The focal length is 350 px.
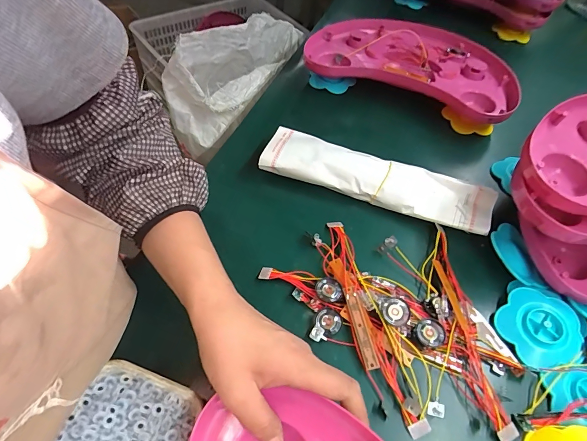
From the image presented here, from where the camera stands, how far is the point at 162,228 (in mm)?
282

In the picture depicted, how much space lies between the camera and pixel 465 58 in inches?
23.61

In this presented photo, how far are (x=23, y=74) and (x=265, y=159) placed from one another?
0.902 ft

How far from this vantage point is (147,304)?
36.2 cm

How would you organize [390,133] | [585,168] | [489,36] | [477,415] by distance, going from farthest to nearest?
[489,36], [390,133], [585,168], [477,415]

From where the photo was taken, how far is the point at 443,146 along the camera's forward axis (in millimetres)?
560

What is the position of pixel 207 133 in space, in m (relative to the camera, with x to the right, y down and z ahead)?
(-0.149, -0.150, 0.594)

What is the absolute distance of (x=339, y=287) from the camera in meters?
0.357

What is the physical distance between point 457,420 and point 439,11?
0.816m

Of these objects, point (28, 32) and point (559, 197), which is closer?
point (28, 32)

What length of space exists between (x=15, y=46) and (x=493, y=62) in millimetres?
649

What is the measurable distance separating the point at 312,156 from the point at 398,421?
300 mm

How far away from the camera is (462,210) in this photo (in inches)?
16.29

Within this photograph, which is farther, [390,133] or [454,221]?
[390,133]

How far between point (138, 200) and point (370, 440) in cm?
25.1

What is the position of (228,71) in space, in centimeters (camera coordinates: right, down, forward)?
(-13.7, -31.4, 72.9)

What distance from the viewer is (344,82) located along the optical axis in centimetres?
57.2

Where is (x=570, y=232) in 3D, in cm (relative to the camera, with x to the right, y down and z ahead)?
(26.2, 1.1, 32.7)

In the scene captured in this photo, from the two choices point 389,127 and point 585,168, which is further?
point 389,127

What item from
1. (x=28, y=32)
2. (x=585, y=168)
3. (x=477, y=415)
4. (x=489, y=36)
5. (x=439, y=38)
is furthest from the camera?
(x=489, y=36)

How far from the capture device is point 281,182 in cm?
47.0

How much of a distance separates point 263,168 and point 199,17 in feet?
4.344

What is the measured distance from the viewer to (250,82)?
0.608 meters
